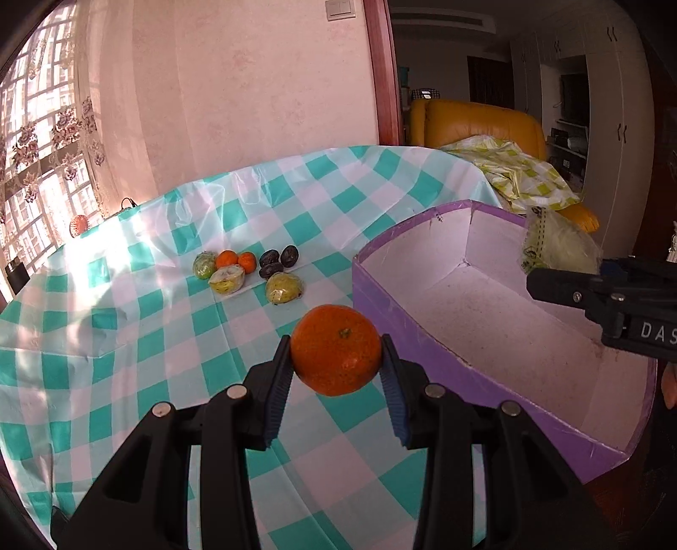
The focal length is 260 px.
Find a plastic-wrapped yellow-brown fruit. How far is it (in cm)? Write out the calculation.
Pixel: (283, 287)
Edges: (265, 288), (303, 288)
Span in pixels = 303 - 265 = 38 px
Physical span ≈ 5.6 cm
Depth = focal length × physical span / span in pixels = 260 × 5.6 / 38 = 38.3 cm
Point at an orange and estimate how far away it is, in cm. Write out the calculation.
Pixel: (334, 342)
Edges: (290, 350), (381, 350)
Span in pixels = 381 - 290 = 91 px
Physical span ≈ 3.8 cm
Depth = focal length × physical span / span in pixels = 260 × 3.8 / 91 = 10.9 cm
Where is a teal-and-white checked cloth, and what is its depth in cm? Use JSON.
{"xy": [358, 484], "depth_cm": 17.4}
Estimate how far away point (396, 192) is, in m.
0.470
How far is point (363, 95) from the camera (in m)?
0.642
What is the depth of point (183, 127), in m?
0.803
